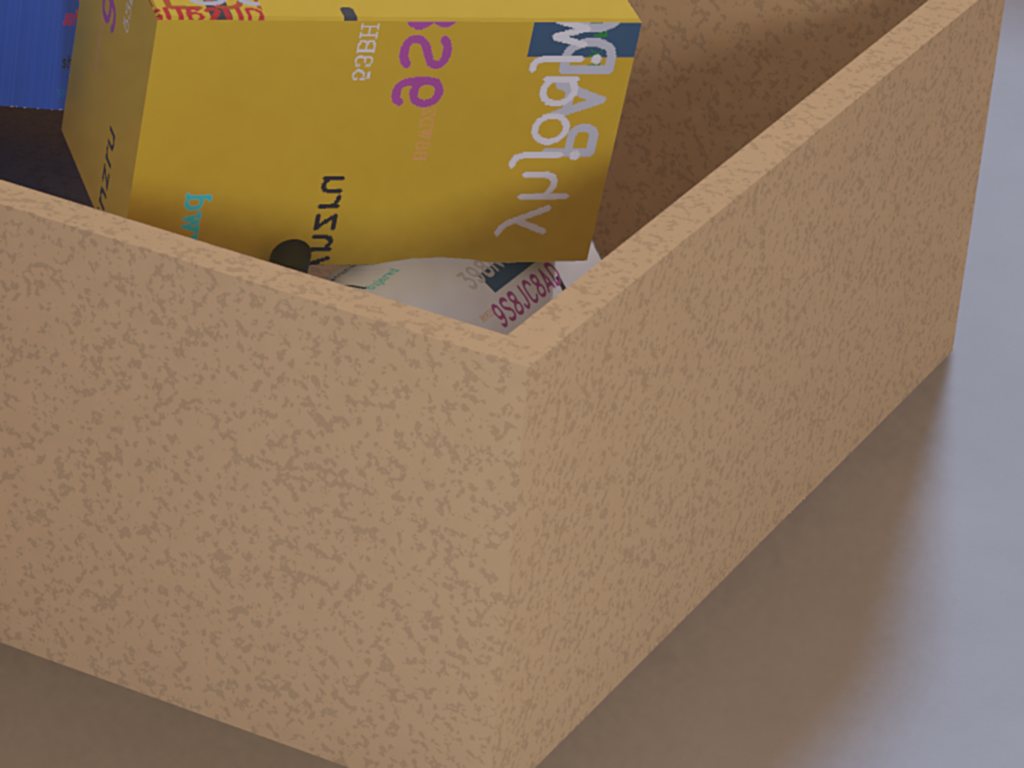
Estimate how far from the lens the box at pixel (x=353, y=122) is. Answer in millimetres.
1016 mm
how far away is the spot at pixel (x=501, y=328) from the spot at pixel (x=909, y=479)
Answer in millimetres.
137 mm
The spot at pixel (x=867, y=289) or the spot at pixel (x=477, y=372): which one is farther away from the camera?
the spot at pixel (x=867, y=289)
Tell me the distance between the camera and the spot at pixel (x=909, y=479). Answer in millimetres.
1107 mm
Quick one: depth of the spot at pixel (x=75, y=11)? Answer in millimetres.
1076 mm
